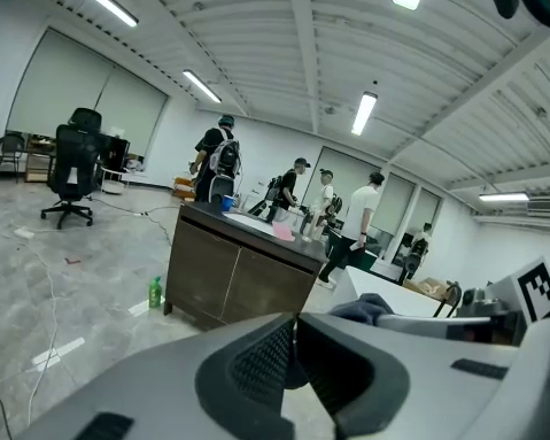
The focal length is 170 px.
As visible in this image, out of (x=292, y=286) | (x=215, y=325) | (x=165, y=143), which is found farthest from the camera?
(x=165, y=143)

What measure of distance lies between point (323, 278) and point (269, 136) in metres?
3.722

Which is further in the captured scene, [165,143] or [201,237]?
[165,143]

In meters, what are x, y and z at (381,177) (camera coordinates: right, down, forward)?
(1.425, -0.593, 2.074)

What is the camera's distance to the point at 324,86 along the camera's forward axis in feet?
7.826

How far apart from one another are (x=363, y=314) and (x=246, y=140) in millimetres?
4941

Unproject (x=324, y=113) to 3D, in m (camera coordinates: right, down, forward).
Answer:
(0.974, -2.211, 3.199)

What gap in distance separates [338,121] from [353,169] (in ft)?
4.205

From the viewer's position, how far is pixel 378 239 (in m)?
3.992

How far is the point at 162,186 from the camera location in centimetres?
476.3

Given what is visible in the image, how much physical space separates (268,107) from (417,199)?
4.347 meters

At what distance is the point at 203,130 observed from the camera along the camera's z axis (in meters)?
4.679

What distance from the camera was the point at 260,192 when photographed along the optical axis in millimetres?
4443

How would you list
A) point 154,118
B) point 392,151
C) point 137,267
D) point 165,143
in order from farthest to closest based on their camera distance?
point 165,143 → point 154,118 → point 392,151 → point 137,267

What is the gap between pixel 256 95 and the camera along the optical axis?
346.7 cm

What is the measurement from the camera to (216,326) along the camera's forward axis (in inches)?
34.97

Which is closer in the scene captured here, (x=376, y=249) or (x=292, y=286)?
(x=292, y=286)

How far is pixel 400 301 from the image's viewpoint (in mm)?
1030

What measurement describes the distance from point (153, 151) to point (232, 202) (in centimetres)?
451.0

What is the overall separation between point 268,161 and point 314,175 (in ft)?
4.000

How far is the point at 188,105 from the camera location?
4405mm

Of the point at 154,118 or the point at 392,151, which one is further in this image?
the point at 154,118

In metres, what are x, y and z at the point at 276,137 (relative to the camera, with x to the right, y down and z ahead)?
(0.009, -2.150, 4.317)
